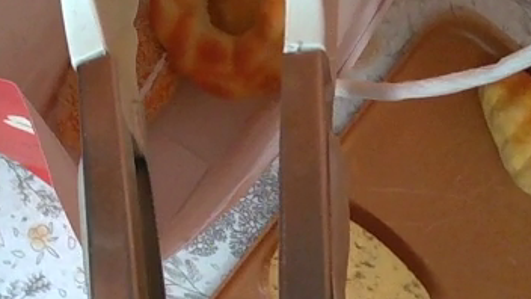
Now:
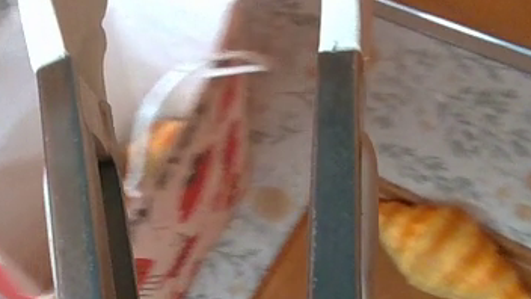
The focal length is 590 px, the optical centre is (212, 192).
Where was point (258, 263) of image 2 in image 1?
hidden
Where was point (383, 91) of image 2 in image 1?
out of view
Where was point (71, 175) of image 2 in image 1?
moved
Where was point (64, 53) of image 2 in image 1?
moved
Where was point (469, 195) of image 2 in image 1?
out of view
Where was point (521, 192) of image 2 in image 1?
out of view
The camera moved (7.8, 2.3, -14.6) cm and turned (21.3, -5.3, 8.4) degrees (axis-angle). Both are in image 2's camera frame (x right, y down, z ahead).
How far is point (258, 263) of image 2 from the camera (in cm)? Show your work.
In image 1: hidden, so can't triangulate
Depth by eye ≈ 54.3 cm
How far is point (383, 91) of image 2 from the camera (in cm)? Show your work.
In image 1: out of view, so can't triangulate
Depth by eye ≈ 61.5 cm
